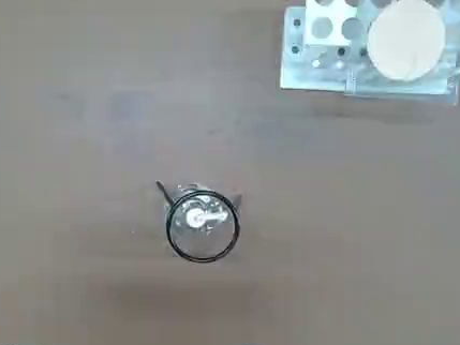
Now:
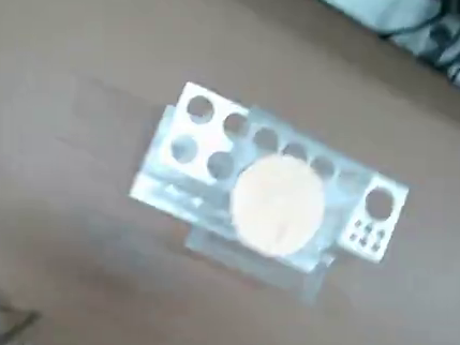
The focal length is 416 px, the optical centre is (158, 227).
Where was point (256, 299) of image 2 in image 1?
[402, 132]
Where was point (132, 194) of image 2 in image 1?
[282, 85]
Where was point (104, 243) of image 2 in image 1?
[271, 129]
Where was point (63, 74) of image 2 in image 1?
[204, 17]
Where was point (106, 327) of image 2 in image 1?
[292, 190]
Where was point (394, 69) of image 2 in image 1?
out of view
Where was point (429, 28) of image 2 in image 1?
out of view
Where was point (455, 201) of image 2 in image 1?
out of view
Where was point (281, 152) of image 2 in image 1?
out of view
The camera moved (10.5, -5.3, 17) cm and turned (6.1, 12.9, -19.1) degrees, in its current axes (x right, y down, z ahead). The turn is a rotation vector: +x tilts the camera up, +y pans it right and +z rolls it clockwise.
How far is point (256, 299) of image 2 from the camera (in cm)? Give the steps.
Match in image 1: (402, 132)
Lens distortion: small
Corrected for the turn = (402, 132) rotated by (-6.1, -12.9, 19.1) degrees = (297, 245)
Disparity in y = 245 - 299 = -54 px
Pixels from centre = 245 - 227 = 18 px
Depth = (focal length * move down - pixels from centre * move ahead) / disparity = (416 * (-5.3) - 18 * 17) / (-54) = (-2204.8 - 306) / (-54) = -2510.8 / (-54) = 46.5 cm
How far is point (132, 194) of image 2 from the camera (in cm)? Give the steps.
Match in image 1: (282, 85)
Lens distortion: small
Corrected for the turn = (282, 85) rotated by (-6.1, -12.9, 19.1) degrees = (214, 167)
Disparity in x = 214 - 132 = 82 px
Pixels from centre = 214 - 158 = 56 px
Depth = (focal length * move right - pixels from centre * move ahead) / disparity = (416 * 10.5 - 56 * 17) / 82 = (4368 - 952) / 82 = 3416 / 82 = 41.7 cm
